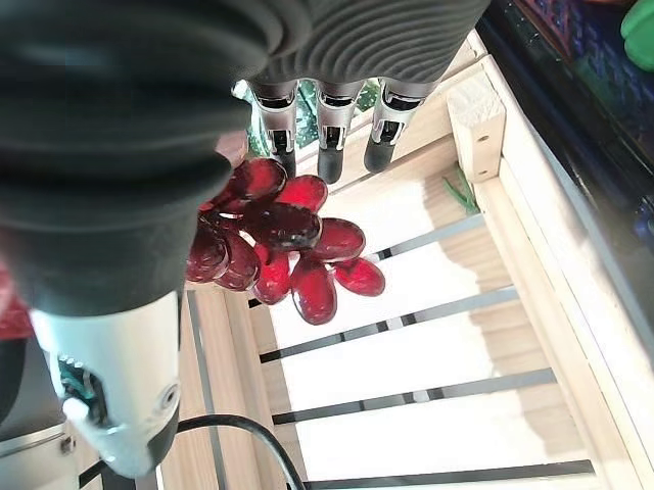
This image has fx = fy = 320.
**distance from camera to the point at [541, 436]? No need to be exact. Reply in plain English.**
The point at [541, 436] appears at a camera distance of 10 inches.

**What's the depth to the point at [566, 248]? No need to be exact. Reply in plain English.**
The depth of the point at [566, 248] is 7 inches.

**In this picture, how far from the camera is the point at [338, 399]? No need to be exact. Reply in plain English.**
The picture puts the point at [338, 399] at a depth of 14 inches.

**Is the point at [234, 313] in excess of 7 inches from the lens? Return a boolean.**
true

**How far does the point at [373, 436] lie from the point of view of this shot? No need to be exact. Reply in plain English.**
The picture puts the point at [373, 436] at a depth of 13 inches.

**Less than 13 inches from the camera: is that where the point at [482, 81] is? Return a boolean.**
true

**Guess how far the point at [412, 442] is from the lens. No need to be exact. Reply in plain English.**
The point at [412, 442] sits 12 inches from the camera.

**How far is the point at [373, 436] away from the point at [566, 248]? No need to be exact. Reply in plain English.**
The actual distance between the point at [373, 436] and the point at [566, 248] is close to 10 inches.

